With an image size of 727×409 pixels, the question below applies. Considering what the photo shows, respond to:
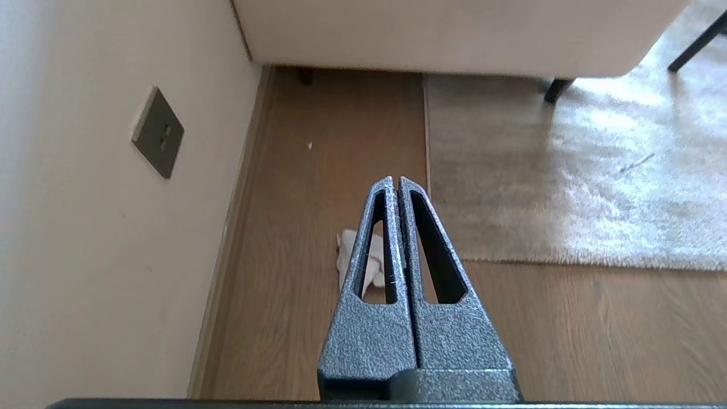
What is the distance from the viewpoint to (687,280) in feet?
2.521

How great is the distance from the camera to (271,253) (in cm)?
77.4

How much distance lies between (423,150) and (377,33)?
28.7 centimetres

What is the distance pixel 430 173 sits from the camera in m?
0.863

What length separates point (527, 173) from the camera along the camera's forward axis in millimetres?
868

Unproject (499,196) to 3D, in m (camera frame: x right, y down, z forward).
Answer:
(0.310, -0.036, 0.838)

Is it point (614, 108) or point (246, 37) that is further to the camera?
point (614, 108)

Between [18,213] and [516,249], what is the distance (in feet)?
2.546

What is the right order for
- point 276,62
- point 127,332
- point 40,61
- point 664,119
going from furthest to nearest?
1. point 664,119
2. point 276,62
3. point 127,332
4. point 40,61

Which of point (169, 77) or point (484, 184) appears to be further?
point (484, 184)

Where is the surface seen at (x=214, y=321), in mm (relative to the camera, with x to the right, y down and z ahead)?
(-261, 191, 651)

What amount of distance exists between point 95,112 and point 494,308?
27.77 inches

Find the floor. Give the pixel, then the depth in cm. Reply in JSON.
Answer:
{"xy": [318, 170], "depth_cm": 86.7}

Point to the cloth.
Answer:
(377, 251)

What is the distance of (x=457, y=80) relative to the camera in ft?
3.251

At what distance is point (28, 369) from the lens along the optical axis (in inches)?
11.53

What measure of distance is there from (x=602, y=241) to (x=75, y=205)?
90.7 centimetres

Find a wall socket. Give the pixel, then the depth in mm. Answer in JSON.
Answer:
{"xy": [157, 132], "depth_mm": 451}

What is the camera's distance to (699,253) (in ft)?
2.583

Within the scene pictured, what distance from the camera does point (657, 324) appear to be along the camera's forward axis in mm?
727
